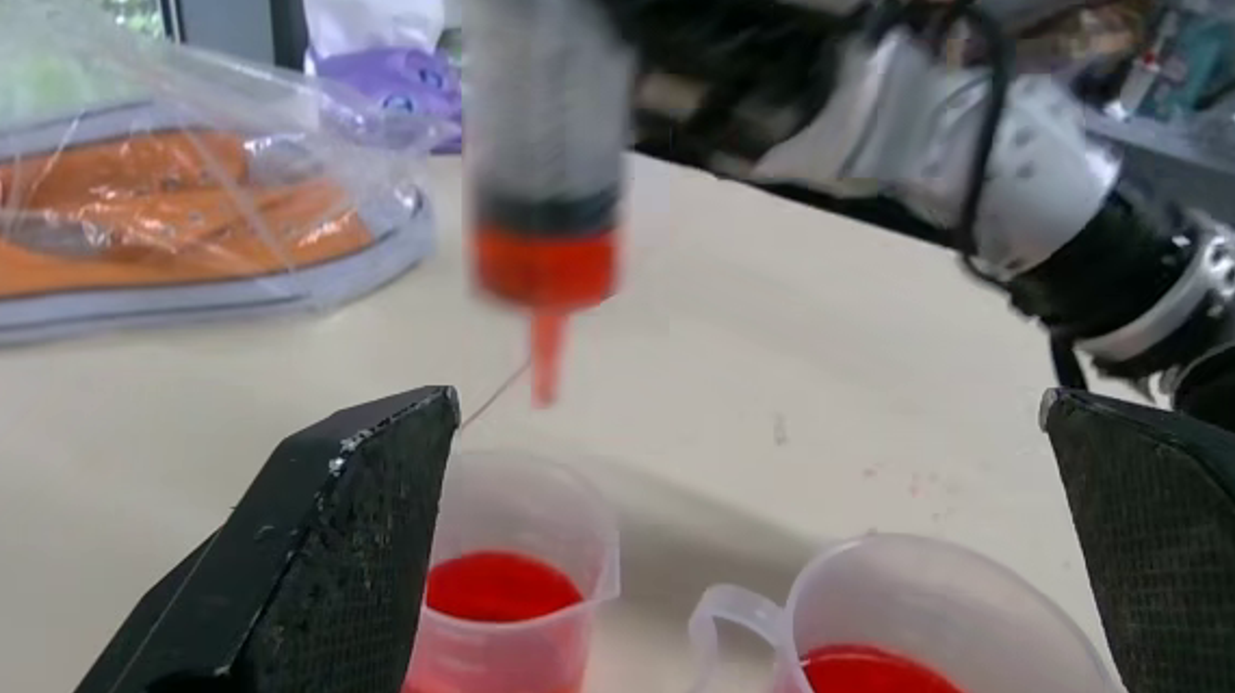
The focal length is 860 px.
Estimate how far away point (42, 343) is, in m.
0.412
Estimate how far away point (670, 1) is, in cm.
18.8
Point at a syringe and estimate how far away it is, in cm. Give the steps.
Location: (547, 68)
Endpoints: (464, 116), (627, 116)
Apparent size = 627 - 464 = 163 px
Actual size ≈ 3.7 cm
Depth = focal length × actual size / apparent size = 860 × 3.7 / 163 = 19.5 cm
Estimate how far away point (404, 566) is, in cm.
8.4
